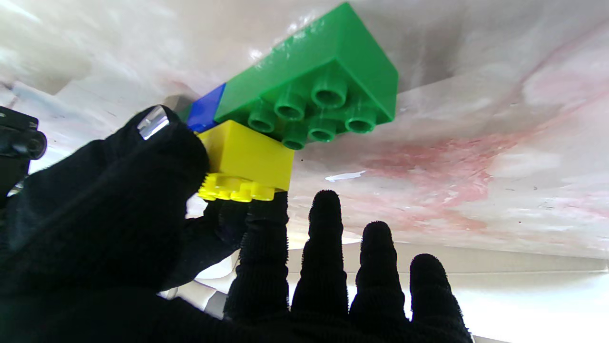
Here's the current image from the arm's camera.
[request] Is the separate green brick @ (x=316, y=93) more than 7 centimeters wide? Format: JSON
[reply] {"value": false}
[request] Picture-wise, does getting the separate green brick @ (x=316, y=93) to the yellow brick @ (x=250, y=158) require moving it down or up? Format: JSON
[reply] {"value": "down"}
